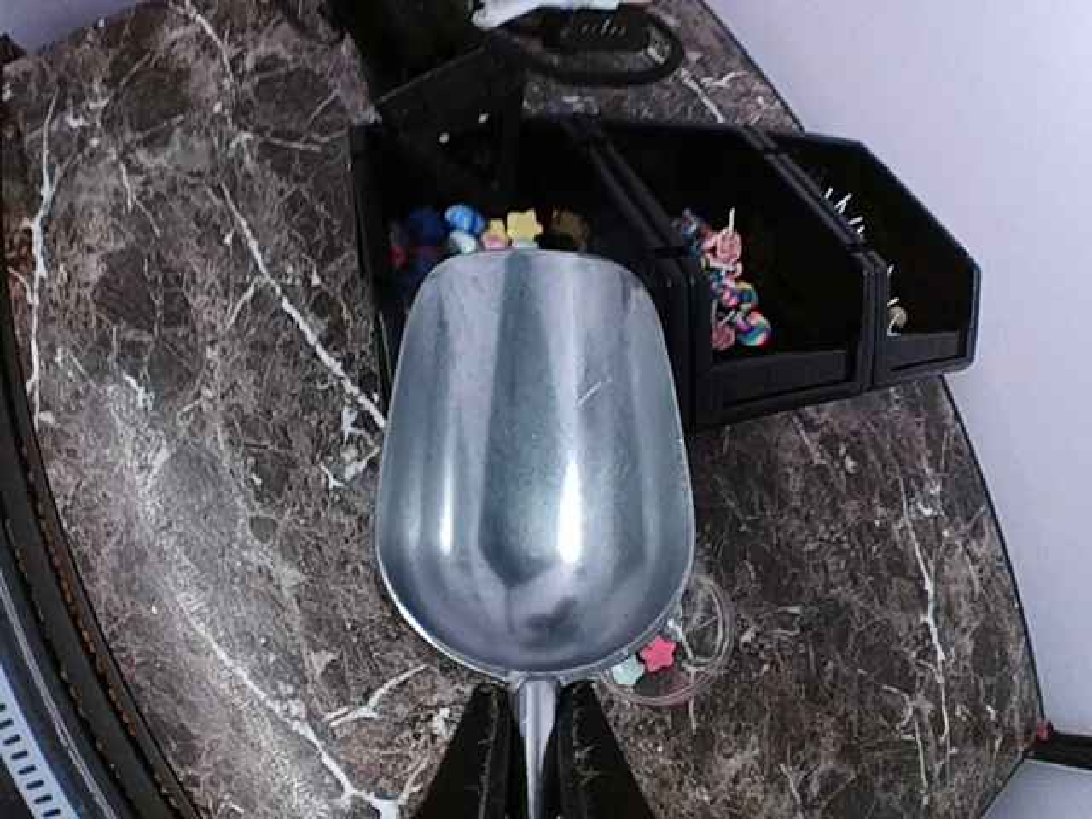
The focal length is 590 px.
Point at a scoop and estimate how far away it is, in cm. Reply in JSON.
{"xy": [536, 511], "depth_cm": 10.2}
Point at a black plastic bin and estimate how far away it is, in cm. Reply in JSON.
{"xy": [934, 282], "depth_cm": 32.3}
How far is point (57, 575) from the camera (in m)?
0.272
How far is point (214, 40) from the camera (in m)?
0.378
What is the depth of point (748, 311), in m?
0.327
